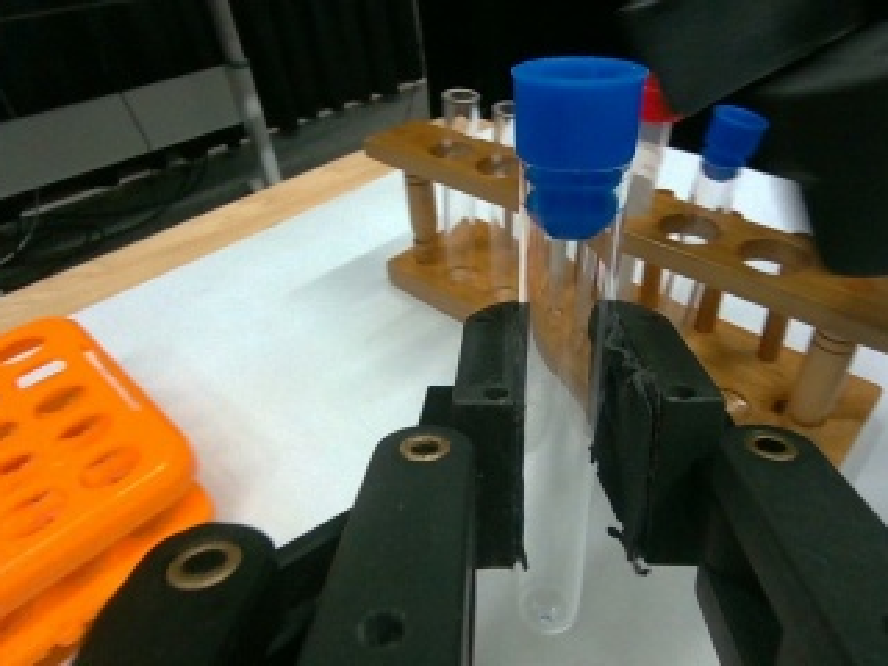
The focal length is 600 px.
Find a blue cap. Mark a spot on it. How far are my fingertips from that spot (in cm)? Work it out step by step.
Where the fingertips would meet: pixel (560, 369), depth ≈ 11.2 cm
Blue cap: pixel (736, 131), depth ≈ 18.5 cm
Forward = object depth − fingertip depth = 18.5 − 11.2 = 7.3 cm
Right of the fingertips ≈ 6.2 cm
Down from the fingertips ≈ -6.9 cm
Distance = √(forward² + right² + down²) = √(7.3² + 6.2² + (-6.9)²) = 11.8 cm
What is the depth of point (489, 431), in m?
0.075
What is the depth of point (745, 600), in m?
0.069
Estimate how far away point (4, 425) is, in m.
0.207
